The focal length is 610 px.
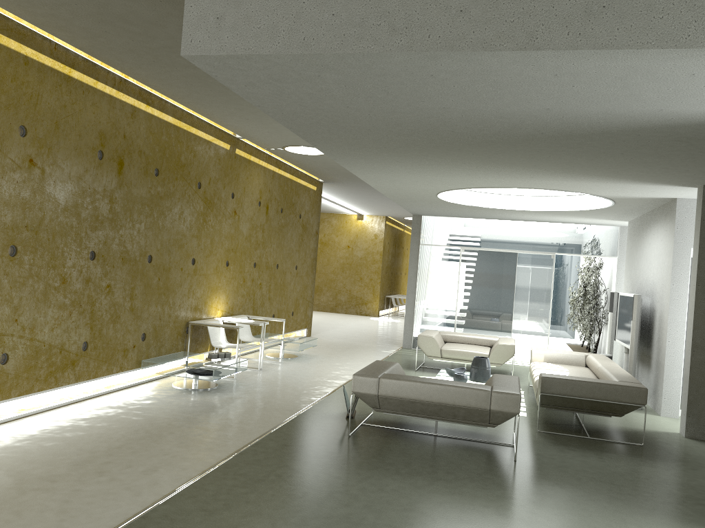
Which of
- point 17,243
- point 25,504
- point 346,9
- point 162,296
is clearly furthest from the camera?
point 162,296

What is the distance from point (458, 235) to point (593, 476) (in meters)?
7.55

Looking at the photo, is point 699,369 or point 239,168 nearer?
point 699,369

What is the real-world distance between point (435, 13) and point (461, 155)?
279 centimetres

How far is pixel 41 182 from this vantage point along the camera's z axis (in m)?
5.32

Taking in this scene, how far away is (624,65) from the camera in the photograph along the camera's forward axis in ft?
10.5

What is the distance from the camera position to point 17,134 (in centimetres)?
502

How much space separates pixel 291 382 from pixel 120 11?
15.8 feet

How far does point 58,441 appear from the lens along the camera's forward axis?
475 cm

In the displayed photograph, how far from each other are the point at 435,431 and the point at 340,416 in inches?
39.5

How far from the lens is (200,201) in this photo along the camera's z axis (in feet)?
26.4

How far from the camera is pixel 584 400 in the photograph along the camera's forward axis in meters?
6.18

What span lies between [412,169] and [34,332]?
417cm

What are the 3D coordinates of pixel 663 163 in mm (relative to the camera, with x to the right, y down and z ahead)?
(2833, -919, 5565)

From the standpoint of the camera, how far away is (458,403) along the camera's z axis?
5.27 m

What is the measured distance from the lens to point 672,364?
7488 mm

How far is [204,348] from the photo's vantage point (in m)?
8.45

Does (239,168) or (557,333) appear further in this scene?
(557,333)

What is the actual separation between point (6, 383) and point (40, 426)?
458 mm

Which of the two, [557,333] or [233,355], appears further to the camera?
[557,333]

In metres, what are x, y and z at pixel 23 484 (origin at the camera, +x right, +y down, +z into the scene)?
(-2.08, 1.40, 3.86)

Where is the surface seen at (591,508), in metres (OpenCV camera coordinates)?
(1.65, 1.69, 4.21)

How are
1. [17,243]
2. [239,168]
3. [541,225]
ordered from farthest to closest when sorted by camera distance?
[541,225] > [239,168] > [17,243]
